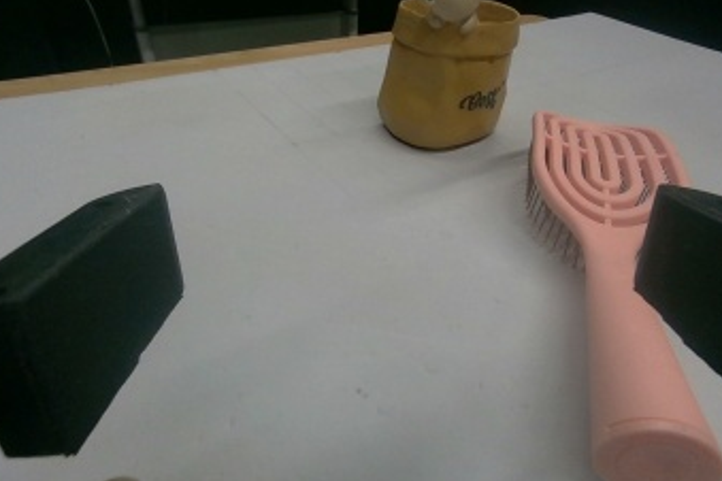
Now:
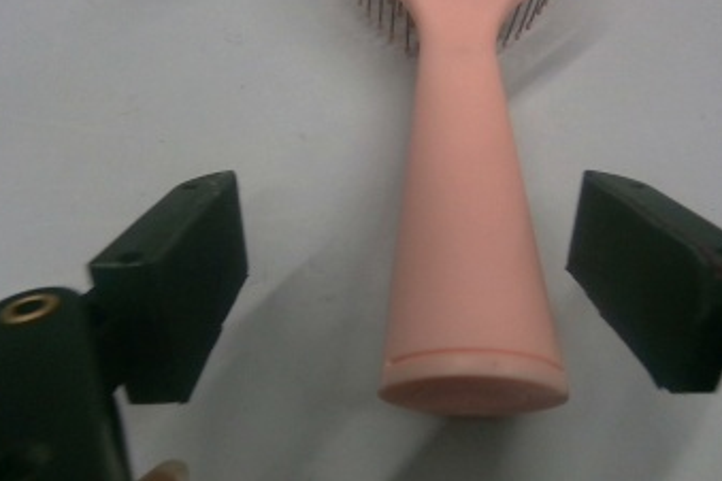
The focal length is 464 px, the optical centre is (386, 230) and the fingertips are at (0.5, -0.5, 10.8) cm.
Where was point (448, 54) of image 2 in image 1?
[607, 264]
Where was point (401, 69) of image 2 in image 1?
[559, 269]
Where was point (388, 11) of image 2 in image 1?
[551, 233]
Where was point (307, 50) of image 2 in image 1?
[495, 247]
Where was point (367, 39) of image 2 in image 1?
[534, 247]
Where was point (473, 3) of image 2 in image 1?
[619, 238]
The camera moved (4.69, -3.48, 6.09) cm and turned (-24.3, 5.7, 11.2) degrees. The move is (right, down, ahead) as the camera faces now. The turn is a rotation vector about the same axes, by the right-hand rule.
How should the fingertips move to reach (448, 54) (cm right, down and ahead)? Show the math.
Same point in image 1: (607, 264)
Lens distortion: small
Without the rotation = (607, 264) rotated by (24.3, -5.7, -11.2) degrees = (550, 22)
Disparity in x = 550 - 448 = 102 px
Pixels from centre = 550 - 386 = 164 px
Depth = (focal length * move right - pixels from centre * move ahead) / disparity = (464 * 4.69 - 164 * 6.09) / 102 = (2176.16 - 998.76) / 102 = 1177.4 / 102 = 11.5 cm
Right of the camera = (x - centre x) * depth / focal length = (448 - 386) * 11.5 / 464 = 1.5 cm
Down from the camera = (y - centre y) * depth / focal length = (54 - 230) * 11.5 / 464 = -4.4 cm
From the fingertips = (right, down, depth) - fingertips = (1.5, -4.4, 11.5) - (0.5, -0.5, 10.8) = (1.0, -3.9, 0.7) cm
Is that point where the fingertips would close? no
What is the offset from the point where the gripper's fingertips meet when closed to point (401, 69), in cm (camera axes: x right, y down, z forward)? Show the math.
Same point in image 1: (559, 269)
Lens distortion: small
Without the rotation = (559, 269) rotated by (24.3, -5.7, -11.2) degrees = (503, 36)
Disparity in x = 503 - 401 = 102 px
Pixels from centre = 503 - 386 = 117 px
Depth = (focal length * move right - pixels from centre * move ahead) / disparity = (464 * 4.69 - 117 * 6.09) / 102 = (2176.16 - 712.53) / 102 = 1463.63 / 102 = 14.3 cm
Right of the camera = (x - centre x) * depth / focal length = (401 - 386) * 14.3 / 464 = 0.5 cm
Down from the camera = (y - centre y) * depth / focal length = (69 - 230) * 14.3 / 464 = -5.0 cm
From the fingertips = (right, down, depth) - fingertips = (0.5, -5.0, 14.3) - (0.5, -0.5, 10.8) = (0.0, -4.5, 3.5) cm
Is that point where the fingertips would close? no
